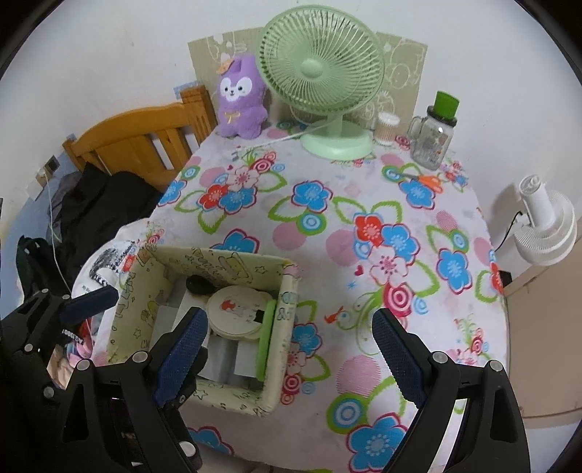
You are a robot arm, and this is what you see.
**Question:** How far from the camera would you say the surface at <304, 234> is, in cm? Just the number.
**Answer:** 35.2

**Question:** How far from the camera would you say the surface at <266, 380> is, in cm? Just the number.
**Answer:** 16.8

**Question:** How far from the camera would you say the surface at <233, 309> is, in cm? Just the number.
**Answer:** 24.8

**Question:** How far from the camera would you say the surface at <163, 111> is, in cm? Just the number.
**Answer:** 51.2

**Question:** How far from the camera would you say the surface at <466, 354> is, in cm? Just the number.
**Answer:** 22.8

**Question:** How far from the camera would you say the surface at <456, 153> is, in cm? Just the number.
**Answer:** 48.1

